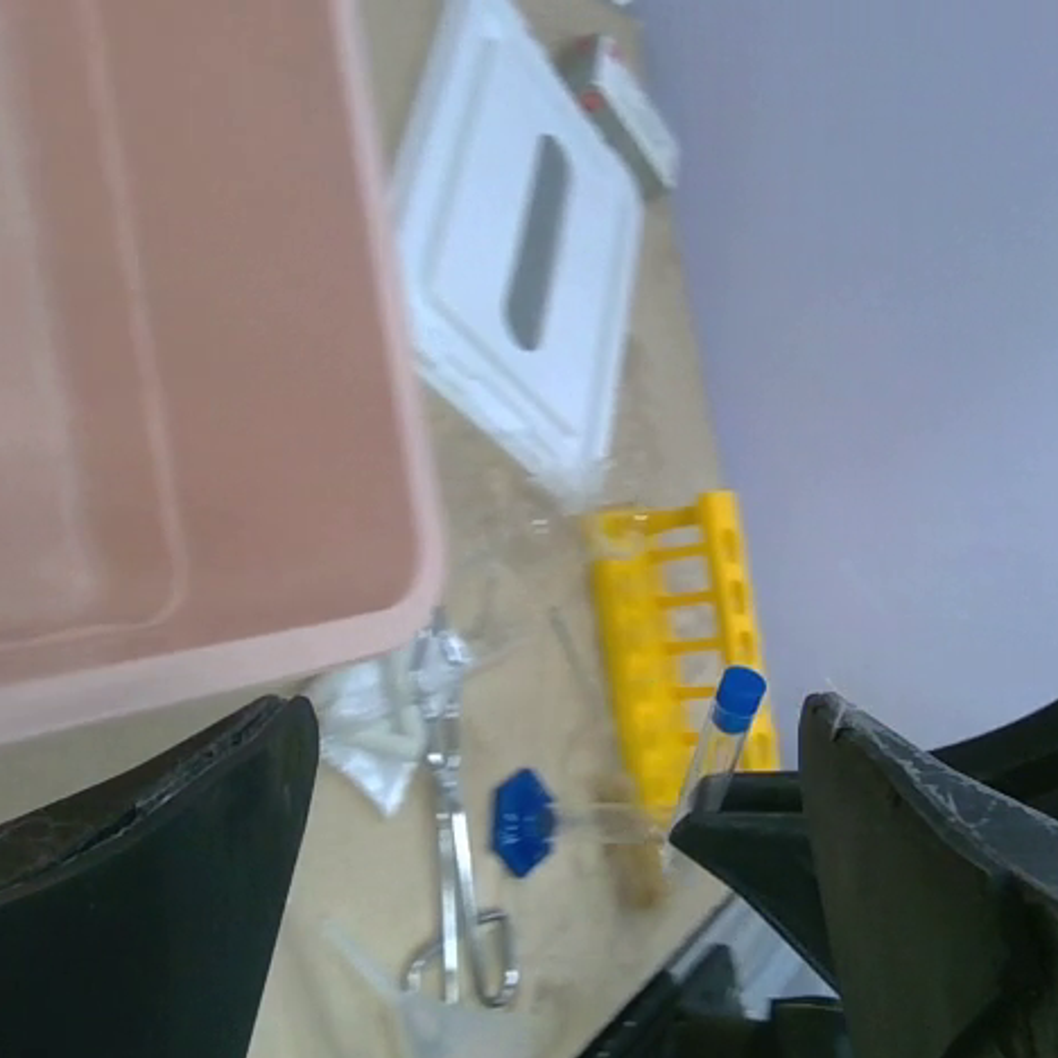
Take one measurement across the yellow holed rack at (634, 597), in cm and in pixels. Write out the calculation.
True size ≈ 10.0 cm
Opposite edges: (607, 669), (761, 642)
Apparent size = √((761 - 607)² + (669 - 642)²) = 156 px
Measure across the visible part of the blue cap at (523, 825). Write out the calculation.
True size ≈ 5.6 cm
Opposite edges: (523, 769), (523, 876)
Apparent size = 876 - 769 = 107 px
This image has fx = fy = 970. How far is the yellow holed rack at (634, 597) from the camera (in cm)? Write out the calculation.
Depth = focal length · true size / apparent size = 970 · 10.0 / 156 = 62.2 cm
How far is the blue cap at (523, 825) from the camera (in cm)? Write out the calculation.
Depth = focal length · true size / apparent size = 970 · 5.6 / 107 = 50.8 cm
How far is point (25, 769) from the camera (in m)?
0.315
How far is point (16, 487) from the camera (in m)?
0.321
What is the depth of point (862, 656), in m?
0.808
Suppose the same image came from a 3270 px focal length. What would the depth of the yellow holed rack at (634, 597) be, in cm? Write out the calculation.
Depth = focal length · true size / apparent size = 3270 · 10.0 / 156 = 209.6 cm
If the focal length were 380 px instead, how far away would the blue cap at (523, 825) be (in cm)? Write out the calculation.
Depth = focal length · true size / apparent size = 380 · 5.6 / 107 = 19.9 cm
